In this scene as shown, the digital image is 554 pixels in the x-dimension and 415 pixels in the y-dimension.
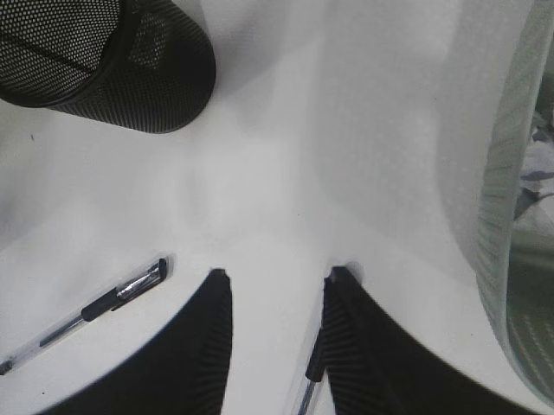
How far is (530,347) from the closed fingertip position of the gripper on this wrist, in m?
0.14

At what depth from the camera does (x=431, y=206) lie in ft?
0.80

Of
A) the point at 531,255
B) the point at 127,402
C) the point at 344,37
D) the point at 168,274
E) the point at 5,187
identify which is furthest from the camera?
the point at 5,187

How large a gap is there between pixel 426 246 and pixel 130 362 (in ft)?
0.67

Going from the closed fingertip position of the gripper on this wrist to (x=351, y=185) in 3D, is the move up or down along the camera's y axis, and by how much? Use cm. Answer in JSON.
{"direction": "up", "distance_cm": 2.9}

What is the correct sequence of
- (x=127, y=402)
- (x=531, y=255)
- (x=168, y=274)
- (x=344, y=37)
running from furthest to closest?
(x=168, y=274)
(x=344, y=37)
(x=531, y=255)
(x=127, y=402)

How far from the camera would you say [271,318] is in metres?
0.27

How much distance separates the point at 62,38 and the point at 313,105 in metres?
0.15

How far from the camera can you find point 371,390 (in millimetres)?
68

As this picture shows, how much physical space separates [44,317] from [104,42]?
0.20 metres

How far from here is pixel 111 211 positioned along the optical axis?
29.0 cm

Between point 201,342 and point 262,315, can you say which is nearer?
point 201,342

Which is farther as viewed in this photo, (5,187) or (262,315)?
(5,187)

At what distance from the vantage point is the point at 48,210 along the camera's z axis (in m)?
0.30

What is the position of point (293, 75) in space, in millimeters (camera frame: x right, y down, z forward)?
(9, -71, 261)

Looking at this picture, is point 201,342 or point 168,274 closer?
point 201,342

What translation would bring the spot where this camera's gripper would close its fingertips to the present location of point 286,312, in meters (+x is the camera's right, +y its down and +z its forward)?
(0.006, 0.050, 0.141)

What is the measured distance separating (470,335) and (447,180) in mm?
88

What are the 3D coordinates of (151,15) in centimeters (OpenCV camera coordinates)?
(-5.8, -8.1, 19.6)

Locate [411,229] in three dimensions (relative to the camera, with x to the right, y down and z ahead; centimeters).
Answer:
(7.7, 2.2, 24.6)

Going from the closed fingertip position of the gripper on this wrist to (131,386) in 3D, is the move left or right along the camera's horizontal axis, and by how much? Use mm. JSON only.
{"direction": "left", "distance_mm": 22}

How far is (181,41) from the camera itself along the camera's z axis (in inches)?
8.92

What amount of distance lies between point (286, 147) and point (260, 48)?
64 mm

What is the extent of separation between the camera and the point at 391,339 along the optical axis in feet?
0.27

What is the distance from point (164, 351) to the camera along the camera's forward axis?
0.08m

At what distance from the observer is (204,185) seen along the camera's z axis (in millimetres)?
274

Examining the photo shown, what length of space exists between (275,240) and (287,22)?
135 mm
